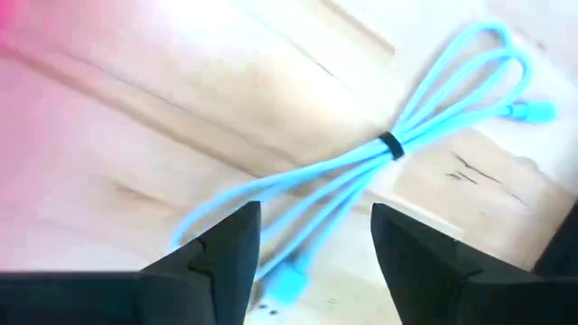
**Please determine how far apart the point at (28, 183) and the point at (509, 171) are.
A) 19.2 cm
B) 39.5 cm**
A

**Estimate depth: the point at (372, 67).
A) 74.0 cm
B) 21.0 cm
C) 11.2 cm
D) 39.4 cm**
C

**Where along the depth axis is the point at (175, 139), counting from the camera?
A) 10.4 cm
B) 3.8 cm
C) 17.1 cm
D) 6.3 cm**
A

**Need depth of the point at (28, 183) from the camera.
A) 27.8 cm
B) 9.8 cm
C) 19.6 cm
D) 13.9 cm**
B

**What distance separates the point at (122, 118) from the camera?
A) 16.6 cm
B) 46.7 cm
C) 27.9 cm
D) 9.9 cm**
D

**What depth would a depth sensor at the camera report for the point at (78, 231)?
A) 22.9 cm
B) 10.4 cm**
B

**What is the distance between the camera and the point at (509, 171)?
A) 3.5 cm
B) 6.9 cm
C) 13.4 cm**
C

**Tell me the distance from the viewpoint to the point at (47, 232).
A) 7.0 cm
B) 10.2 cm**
B

